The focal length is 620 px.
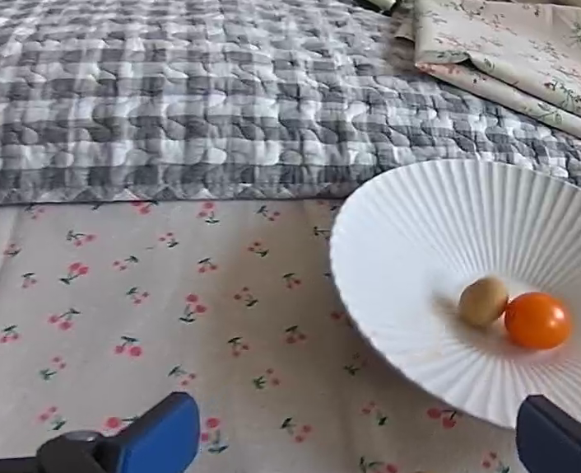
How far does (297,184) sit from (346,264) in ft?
0.34

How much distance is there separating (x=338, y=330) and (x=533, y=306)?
106 millimetres

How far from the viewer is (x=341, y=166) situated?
0.41 m

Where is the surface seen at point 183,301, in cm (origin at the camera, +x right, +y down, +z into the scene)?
(-5.9, 3.5, 33.2)

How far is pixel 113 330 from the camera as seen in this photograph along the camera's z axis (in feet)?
1.03

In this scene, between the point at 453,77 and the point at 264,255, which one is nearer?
the point at 264,255

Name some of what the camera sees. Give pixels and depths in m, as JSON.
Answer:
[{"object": "tan fruit", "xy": [482, 300], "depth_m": 0.323}, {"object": "white plate", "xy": [450, 217], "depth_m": 0.374}, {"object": "orange tomato", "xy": [536, 319], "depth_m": 0.306}]

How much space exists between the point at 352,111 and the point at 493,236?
0.434ft

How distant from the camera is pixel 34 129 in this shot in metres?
0.38

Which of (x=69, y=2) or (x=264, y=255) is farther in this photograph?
(x=69, y=2)

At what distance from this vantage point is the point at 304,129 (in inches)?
16.29

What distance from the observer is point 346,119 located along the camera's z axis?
1.376 ft

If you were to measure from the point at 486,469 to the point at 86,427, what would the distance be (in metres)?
0.19

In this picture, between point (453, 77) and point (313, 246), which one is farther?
point (453, 77)

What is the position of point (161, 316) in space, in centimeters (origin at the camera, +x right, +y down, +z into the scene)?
(-7.0, 4.2, 32.4)

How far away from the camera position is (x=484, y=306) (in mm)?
322

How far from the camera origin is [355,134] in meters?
0.41

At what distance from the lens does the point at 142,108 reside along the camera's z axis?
39.9 centimetres
